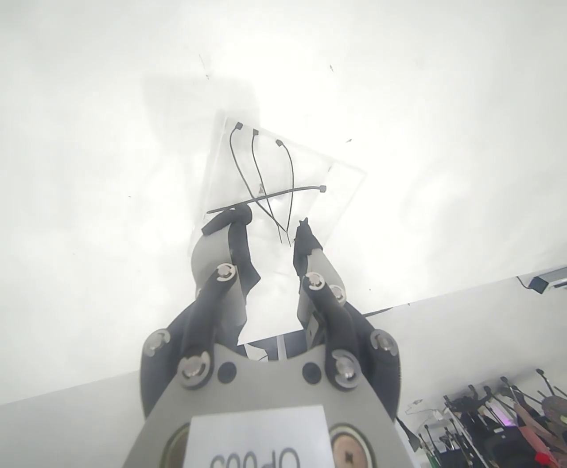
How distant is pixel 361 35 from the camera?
0.12 metres

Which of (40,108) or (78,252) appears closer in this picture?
(40,108)

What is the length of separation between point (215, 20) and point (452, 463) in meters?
5.88

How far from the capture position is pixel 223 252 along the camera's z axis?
0.349ft

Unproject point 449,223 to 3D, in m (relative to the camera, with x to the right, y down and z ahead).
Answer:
(0.185, -0.010, 0.206)

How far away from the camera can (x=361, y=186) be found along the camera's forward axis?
0.17 metres

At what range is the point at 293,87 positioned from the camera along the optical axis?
128mm

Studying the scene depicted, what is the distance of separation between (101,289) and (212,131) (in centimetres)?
18.6

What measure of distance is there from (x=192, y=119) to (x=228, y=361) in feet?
0.46

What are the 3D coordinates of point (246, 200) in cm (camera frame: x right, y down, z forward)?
(-2.2, -2.7, 16.4)

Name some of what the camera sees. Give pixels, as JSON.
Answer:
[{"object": "clear square plate", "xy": [330, 189]}]

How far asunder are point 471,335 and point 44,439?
153.23 inches

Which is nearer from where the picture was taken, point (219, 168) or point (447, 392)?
point (219, 168)

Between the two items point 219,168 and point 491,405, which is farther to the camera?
point 491,405

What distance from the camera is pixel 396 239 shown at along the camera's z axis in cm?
20.8

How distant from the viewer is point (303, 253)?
0.11m

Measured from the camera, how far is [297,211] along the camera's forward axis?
0.18 meters

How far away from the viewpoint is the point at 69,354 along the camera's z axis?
0.23 meters
